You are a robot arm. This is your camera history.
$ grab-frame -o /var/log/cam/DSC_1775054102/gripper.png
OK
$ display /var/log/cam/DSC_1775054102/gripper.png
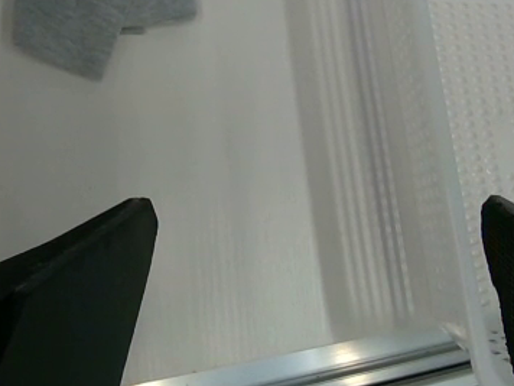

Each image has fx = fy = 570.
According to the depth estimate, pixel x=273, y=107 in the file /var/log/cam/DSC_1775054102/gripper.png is 41 centimetres from the camera.
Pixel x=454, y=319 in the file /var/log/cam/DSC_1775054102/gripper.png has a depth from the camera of 36 centimetres.
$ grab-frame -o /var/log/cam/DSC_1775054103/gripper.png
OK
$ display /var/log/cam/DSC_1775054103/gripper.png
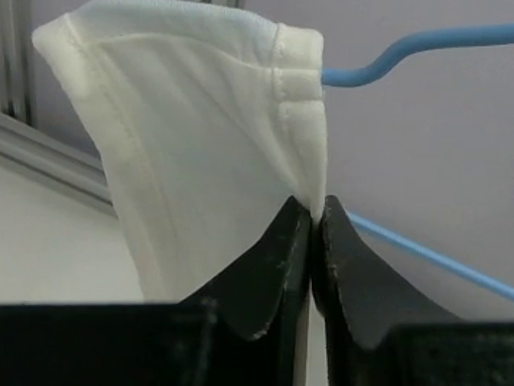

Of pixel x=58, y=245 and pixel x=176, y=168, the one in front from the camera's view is pixel x=176, y=168.
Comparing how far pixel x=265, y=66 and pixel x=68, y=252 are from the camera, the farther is pixel x=68, y=252.
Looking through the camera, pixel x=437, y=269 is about 62 centimetres away.
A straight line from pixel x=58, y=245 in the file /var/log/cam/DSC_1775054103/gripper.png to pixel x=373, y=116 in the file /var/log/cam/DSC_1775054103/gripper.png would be 36 centimetres long.
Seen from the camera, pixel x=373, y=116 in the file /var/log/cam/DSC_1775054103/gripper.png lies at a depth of 55 centimetres.
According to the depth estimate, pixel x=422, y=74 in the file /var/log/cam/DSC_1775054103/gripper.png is 50 centimetres from the camera.
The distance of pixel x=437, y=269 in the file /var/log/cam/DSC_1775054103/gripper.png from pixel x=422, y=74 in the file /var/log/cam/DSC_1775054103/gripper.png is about 23 centimetres.
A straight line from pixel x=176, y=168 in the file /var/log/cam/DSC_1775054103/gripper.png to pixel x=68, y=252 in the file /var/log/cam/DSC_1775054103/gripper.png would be 53 centimetres long.
